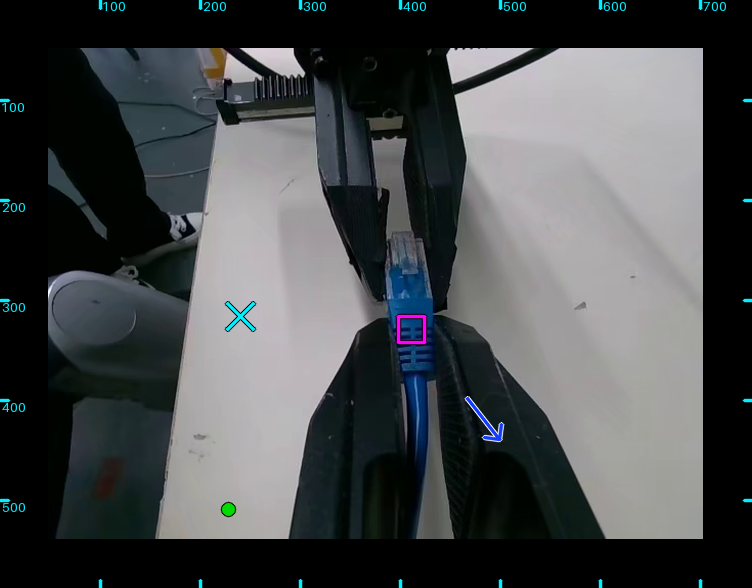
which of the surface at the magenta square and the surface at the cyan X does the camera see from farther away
The surface at the cyan X is more distant.
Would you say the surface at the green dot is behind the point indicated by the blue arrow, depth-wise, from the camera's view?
yes
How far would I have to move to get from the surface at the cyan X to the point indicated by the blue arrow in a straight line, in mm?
Best guess: 130 mm.
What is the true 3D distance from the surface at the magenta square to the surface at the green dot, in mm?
Looks like 91 mm.
